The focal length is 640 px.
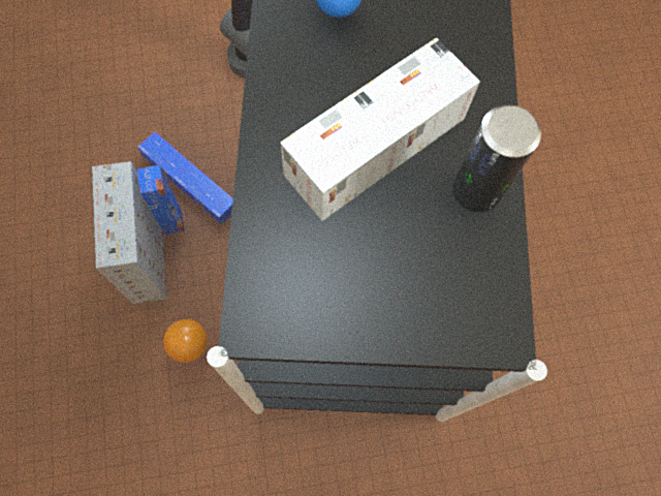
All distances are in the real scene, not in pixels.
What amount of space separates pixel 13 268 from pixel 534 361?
0.946 metres

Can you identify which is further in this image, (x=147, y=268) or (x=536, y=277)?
(x=536, y=277)

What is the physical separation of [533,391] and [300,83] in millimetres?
698

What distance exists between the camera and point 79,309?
113.8 centimetres

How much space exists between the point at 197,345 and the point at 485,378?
501 millimetres

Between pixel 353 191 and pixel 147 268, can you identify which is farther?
pixel 147 268

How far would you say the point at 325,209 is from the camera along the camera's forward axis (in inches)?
25.61

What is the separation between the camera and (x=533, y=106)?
1.306 m

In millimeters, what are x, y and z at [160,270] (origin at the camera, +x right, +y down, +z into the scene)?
(-300, 39, 1125)

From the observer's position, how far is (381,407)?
1.080 meters

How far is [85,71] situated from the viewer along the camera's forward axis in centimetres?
130.6

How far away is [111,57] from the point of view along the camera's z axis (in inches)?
51.96

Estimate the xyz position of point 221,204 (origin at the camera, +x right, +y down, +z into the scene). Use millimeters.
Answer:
(-201, -81, 1176)

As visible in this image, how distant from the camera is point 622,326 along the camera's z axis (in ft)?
3.787

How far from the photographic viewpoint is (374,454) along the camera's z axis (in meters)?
1.068

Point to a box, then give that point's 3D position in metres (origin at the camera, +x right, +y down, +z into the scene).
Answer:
(187, 177), at (-0.268, -0.133, 1.192)

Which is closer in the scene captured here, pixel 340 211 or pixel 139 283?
pixel 340 211

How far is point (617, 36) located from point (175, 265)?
3.429ft

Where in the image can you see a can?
[496, 157]
